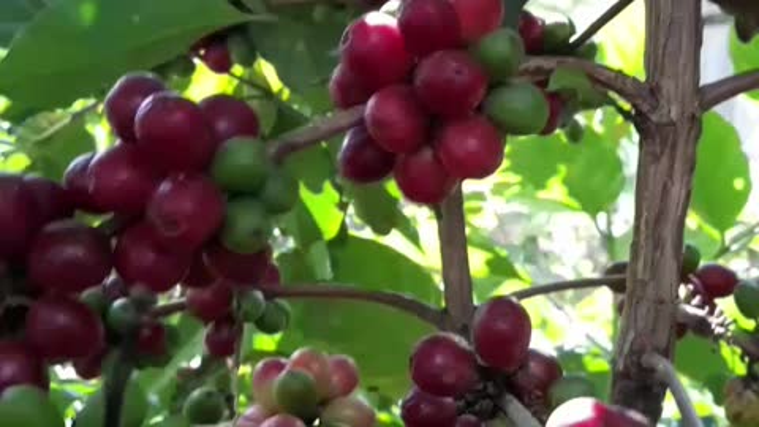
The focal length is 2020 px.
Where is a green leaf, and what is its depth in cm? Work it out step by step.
Position in the image: (366, 318)
Edges: (364, 385), (372, 241)
Apparent size = √((372 - 364)² + (385 - 241)²) = 144 px
Actual size ≈ 3.9 cm
Depth = focal length × actual size / apparent size = 2020 × 3.9 / 144 = 54.7 cm
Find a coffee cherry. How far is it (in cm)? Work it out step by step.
Position in the image: (68, 256)
Edges: (27, 264), (109, 252)
Apparent size = √((109 - 27)² + (264 - 252)²) = 83 px
Actual size ≈ 1.5 cm
Depth = focal length × actual size / apparent size = 2020 × 1.5 / 83 = 36.5 cm
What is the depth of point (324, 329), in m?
0.543
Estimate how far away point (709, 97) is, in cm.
43.1
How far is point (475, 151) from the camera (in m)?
0.385
